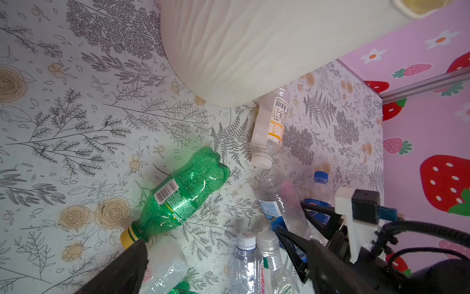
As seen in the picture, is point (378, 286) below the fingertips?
yes

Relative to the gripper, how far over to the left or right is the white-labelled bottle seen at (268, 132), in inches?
3.0 inches to the right

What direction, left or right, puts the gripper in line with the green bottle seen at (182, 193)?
left

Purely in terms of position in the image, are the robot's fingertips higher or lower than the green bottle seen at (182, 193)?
lower

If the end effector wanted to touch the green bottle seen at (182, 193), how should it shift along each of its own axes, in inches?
2.3 inches to the left, then 1.9 inches down, then 4.2 inches forward

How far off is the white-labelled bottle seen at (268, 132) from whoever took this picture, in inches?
roughly 11.9 inches

